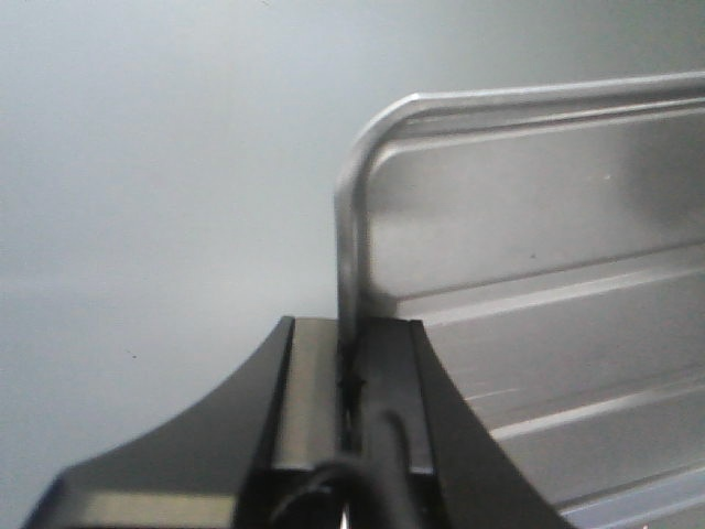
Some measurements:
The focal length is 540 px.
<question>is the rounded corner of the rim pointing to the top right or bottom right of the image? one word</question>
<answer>Neither</answer>
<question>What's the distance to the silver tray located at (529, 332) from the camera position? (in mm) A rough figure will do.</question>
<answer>167</answer>
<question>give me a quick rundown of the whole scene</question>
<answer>A grey metallic tray or pan with a rounded corner and raised rim comes in from the right, over a plain pale blue-grey surface. Dark gripper fingers with tan pads reach up from the bottom and meet the rim near its left edge. The image is a bit blurry, especially close to the camera.</answer>
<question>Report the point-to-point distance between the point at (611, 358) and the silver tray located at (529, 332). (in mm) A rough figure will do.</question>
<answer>36</answer>
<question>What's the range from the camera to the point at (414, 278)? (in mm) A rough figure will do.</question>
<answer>140</answer>
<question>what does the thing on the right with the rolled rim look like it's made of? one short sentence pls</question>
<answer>It looks like it's made of metal.</answer>
